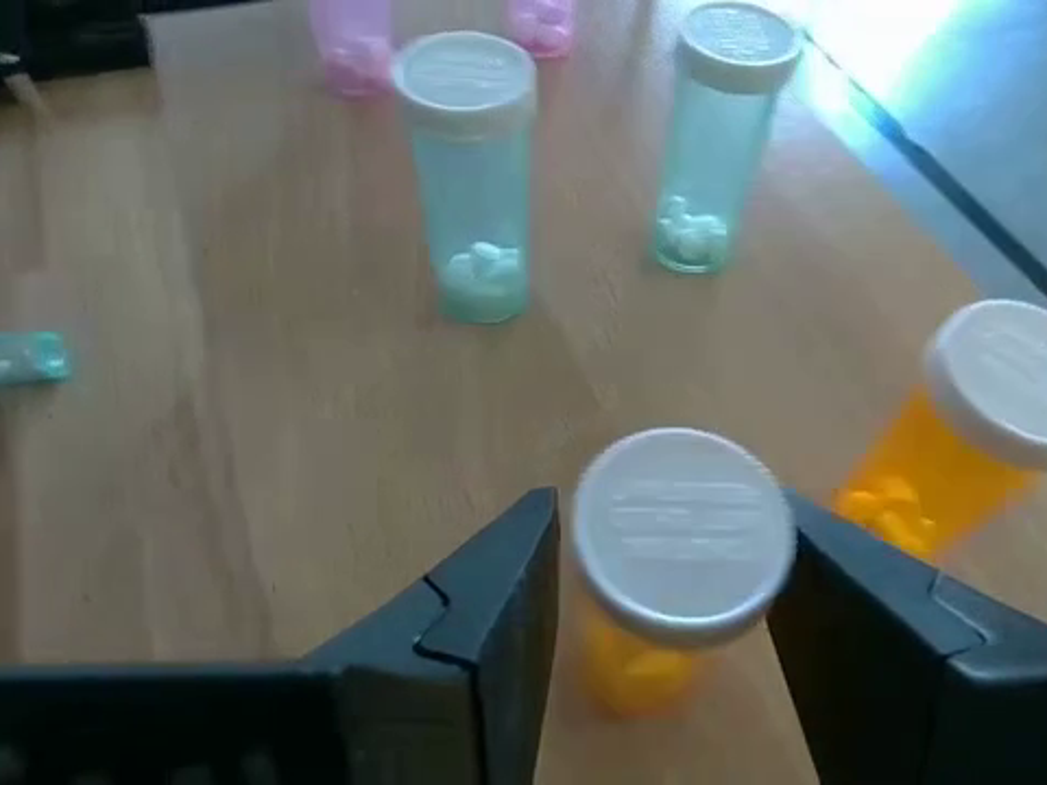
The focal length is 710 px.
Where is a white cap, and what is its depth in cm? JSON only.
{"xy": [681, 511], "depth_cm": 8.6}
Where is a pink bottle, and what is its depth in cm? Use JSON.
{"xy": [550, 44], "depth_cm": 23.6}
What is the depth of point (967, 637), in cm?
6.2
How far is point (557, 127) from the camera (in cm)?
21.4
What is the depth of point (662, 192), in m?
0.181
